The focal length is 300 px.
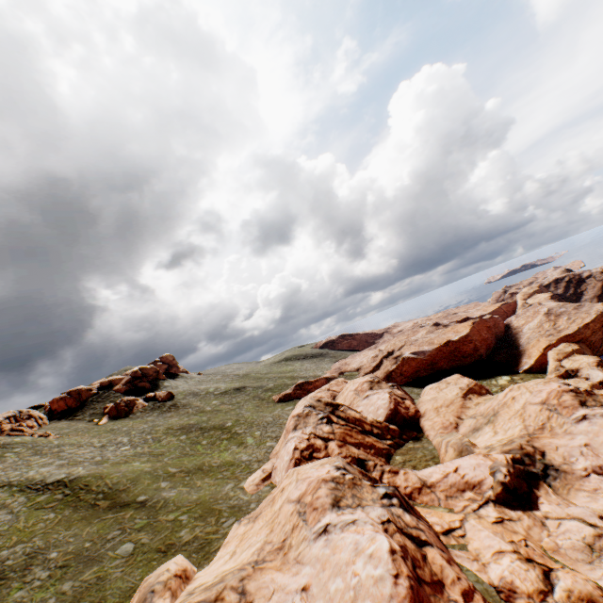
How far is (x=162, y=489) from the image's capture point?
31.7 m

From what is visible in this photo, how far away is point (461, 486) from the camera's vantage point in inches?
1037

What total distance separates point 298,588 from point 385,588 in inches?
203

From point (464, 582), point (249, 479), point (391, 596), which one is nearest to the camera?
point (391, 596)

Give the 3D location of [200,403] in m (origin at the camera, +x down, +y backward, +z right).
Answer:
(21.50, -63.41, -21.30)

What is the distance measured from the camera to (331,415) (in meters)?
36.2

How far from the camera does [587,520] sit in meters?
20.4

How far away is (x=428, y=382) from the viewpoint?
60750 mm

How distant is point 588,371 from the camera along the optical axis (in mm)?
46250

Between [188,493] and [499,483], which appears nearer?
[499,483]

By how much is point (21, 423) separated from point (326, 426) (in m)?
50.8

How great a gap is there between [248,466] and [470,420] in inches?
1111

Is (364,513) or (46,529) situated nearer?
(364,513)

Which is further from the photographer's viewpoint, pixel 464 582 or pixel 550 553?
pixel 550 553

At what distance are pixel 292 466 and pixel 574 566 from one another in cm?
2069

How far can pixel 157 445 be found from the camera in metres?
45.2

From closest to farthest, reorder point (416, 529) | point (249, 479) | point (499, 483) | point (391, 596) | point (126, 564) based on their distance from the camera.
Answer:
point (391, 596)
point (416, 529)
point (126, 564)
point (499, 483)
point (249, 479)

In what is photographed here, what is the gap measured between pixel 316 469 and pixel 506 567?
42.2 ft

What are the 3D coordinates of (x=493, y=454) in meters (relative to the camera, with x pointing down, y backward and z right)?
(14.16, -27.89, 17.74)

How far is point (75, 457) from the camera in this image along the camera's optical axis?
4019cm

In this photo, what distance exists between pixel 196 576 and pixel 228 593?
6.18 meters

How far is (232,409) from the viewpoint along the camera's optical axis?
5944 centimetres

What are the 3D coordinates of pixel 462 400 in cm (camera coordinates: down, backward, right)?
(1431, -4341, 2313)
